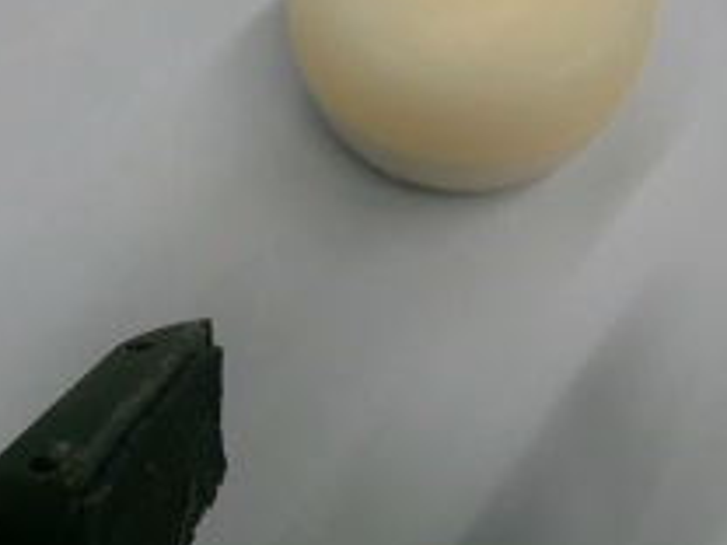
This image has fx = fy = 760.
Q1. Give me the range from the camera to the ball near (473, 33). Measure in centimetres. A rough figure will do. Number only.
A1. 13

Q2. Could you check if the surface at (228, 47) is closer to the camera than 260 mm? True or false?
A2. true

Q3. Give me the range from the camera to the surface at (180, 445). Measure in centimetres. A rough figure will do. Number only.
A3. 8

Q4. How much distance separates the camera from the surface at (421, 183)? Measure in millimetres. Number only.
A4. 151

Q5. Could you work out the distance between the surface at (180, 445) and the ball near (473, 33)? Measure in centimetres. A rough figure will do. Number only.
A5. 9

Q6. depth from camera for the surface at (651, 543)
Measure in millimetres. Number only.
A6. 131

